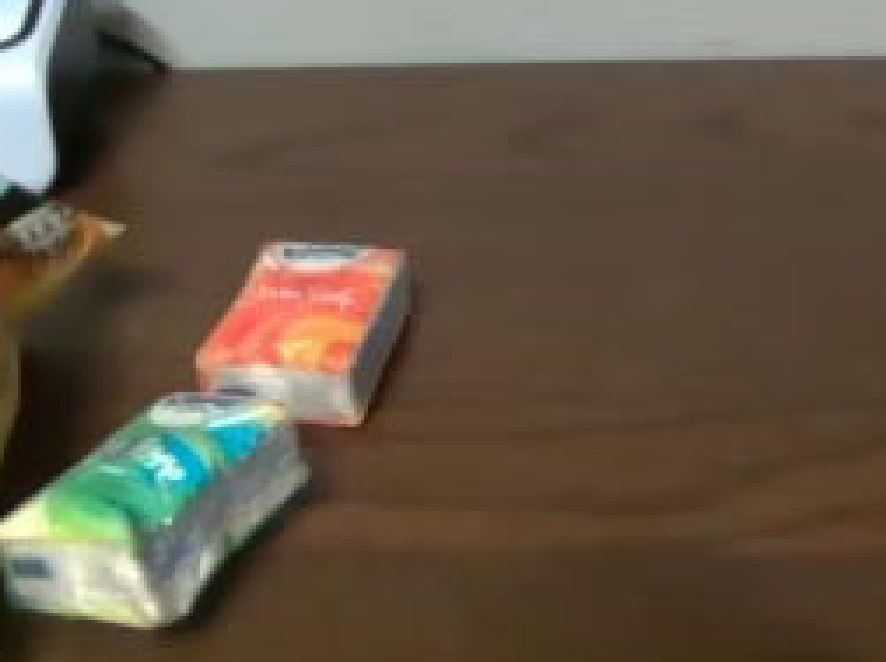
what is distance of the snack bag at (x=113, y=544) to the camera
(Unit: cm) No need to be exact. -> Roughly 28cm.
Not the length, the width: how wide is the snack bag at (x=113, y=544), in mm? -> roughly 46mm
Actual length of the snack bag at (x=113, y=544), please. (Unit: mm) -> Probably 81mm.
